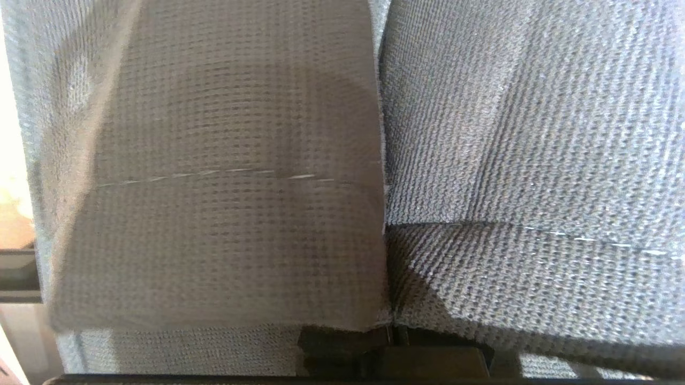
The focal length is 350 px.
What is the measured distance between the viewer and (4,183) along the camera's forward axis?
0.478 meters
